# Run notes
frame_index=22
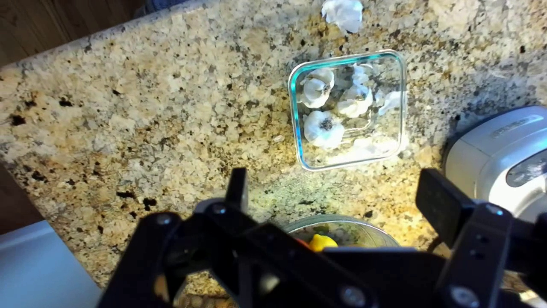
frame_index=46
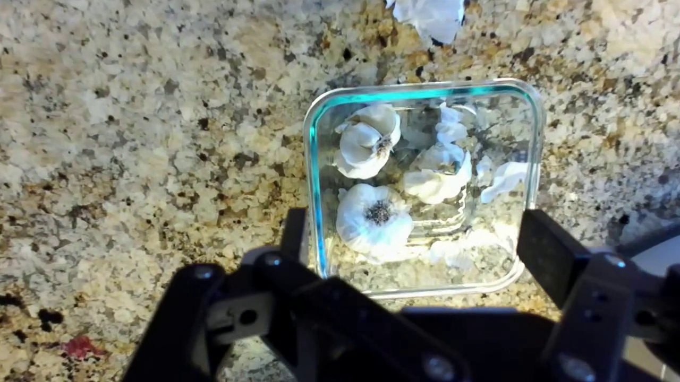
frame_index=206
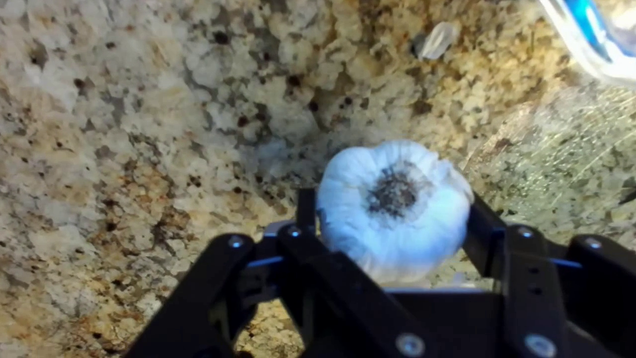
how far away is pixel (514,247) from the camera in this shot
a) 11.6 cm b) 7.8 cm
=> a
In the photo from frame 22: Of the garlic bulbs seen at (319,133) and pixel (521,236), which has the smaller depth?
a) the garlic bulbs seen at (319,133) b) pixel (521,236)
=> b
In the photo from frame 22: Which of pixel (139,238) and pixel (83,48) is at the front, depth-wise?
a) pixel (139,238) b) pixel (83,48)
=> a
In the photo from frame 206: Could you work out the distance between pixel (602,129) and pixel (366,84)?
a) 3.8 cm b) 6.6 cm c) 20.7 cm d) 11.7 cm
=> d
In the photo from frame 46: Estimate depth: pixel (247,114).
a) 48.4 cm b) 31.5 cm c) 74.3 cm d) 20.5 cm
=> b
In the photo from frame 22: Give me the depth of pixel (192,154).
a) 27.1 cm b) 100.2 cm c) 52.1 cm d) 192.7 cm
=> c
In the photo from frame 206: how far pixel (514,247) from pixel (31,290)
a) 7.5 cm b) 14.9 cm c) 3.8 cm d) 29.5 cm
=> d
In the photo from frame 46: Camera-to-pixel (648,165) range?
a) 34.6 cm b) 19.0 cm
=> a
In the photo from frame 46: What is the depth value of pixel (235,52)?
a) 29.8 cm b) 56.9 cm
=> a
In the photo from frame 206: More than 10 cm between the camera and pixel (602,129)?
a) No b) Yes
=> b
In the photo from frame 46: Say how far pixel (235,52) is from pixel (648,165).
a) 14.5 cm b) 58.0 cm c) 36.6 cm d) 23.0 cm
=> c
